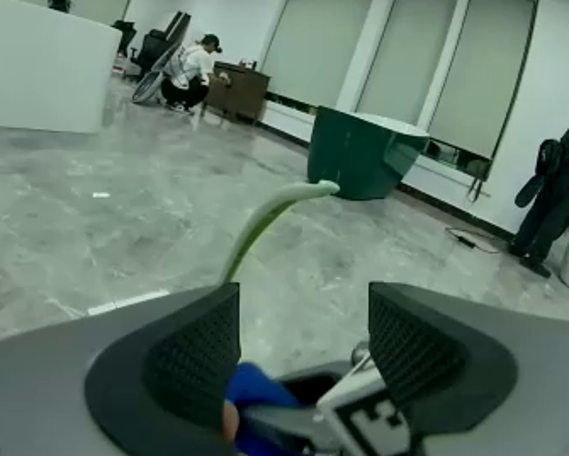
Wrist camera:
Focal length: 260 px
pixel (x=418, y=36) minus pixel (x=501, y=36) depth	0.53 meters
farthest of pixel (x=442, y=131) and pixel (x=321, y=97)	Pixel (x=321, y=97)
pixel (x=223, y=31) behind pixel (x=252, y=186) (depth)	2.45 meters
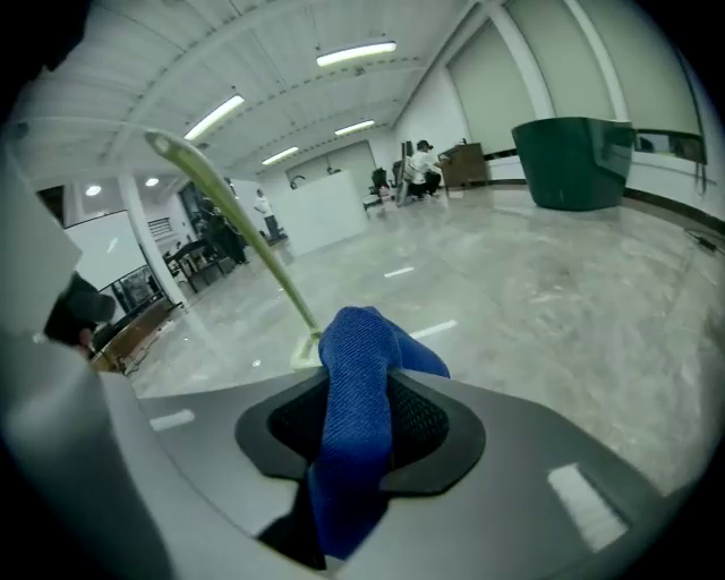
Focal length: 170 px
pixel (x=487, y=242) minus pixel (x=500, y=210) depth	-0.33 meters
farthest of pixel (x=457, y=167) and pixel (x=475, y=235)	Pixel (x=457, y=167)
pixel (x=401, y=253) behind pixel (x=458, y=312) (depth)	0.41 meters
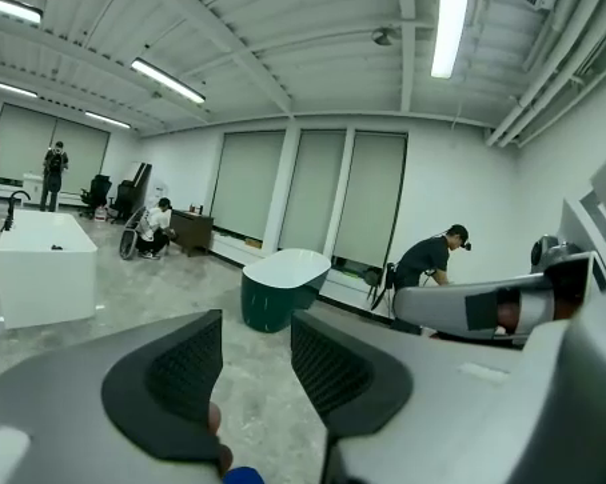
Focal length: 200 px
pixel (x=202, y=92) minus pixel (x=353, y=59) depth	0.83 meters
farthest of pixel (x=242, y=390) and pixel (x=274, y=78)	Pixel (x=274, y=78)
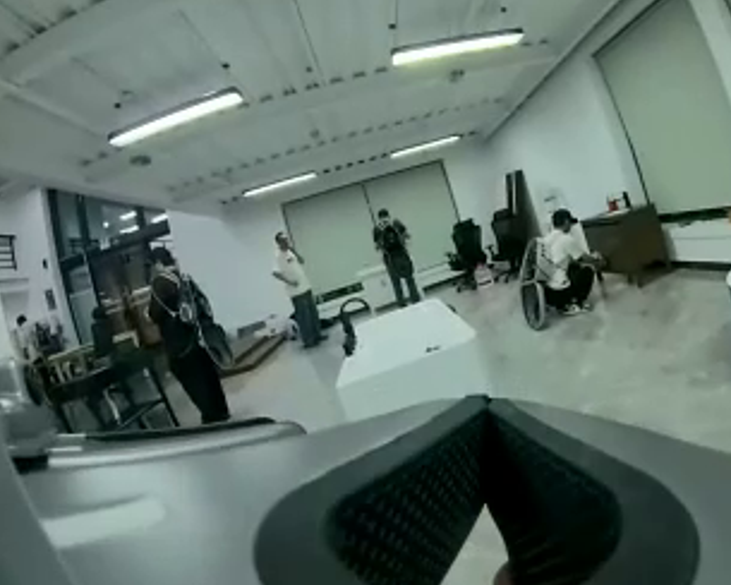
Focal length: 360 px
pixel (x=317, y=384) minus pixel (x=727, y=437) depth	2.87 meters
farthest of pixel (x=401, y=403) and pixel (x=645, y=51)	Pixel (x=645, y=51)
